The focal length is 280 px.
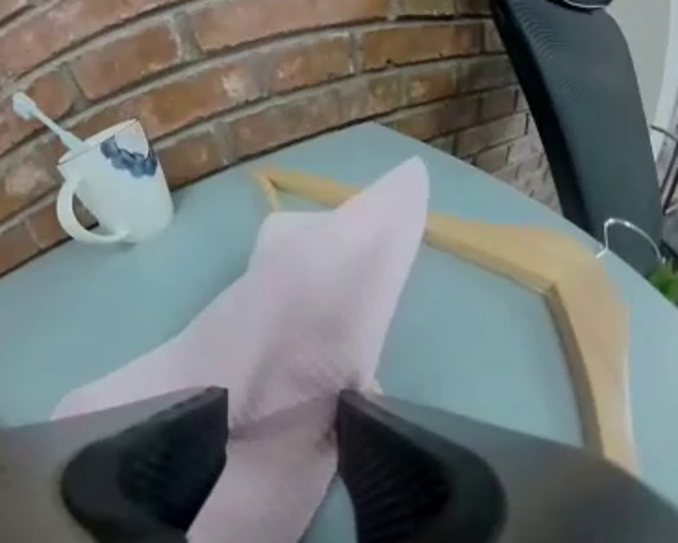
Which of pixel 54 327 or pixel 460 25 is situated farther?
pixel 460 25

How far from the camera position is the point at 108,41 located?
148 mm

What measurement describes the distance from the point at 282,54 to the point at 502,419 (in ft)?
1.119

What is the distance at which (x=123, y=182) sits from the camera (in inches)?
6.31

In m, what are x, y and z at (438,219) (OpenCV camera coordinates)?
(0.067, -0.034, 0.187)

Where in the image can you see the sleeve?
(317, 280)

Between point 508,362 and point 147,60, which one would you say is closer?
point 508,362

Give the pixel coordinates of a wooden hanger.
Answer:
(575, 297)

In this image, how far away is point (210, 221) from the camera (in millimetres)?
218

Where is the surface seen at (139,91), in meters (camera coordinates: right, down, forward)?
(-0.183, -0.174, 0.192)

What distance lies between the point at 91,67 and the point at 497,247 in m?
0.359

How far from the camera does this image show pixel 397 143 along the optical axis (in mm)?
285

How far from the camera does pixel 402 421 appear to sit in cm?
7.9

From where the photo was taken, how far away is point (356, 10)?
0.247m

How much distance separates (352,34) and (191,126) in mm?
213

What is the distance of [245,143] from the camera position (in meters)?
0.282

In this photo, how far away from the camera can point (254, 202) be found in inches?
9.02

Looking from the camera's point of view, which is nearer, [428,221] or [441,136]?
[428,221]

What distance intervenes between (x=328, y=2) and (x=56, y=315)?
0.405 metres
